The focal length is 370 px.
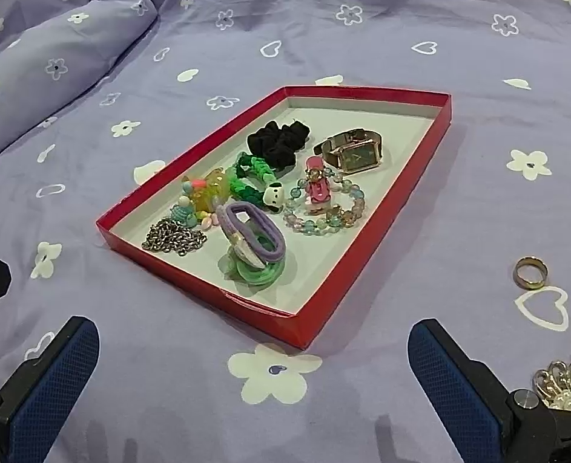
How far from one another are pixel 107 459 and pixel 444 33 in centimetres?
58.5

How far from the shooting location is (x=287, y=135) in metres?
0.35

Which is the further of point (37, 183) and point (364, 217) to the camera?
point (37, 183)

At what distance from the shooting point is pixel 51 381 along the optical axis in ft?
0.25

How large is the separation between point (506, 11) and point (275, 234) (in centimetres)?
50.1

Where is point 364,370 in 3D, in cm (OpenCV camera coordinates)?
(3.8, 6.5, 16.3)

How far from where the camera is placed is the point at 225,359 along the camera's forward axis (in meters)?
0.18

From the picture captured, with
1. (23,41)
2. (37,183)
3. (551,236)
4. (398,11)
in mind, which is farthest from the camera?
(23,41)

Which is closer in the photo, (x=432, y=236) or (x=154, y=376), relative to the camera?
(x=154, y=376)

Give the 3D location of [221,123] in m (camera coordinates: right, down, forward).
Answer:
(-0.074, -0.128, 0.423)

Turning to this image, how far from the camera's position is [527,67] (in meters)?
0.36

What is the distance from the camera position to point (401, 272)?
8.43 inches

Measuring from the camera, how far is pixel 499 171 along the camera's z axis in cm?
26.8

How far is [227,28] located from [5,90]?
42.8 centimetres

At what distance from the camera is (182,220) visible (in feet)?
0.96

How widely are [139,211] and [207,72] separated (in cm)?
32.8

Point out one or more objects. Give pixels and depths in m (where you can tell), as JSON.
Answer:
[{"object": "gold ring", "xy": [530, 268]}, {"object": "red tray", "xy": [324, 312], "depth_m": 0.192}, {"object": "watch", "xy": [352, 155], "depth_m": 0.300}]

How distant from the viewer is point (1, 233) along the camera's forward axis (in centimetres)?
33.7
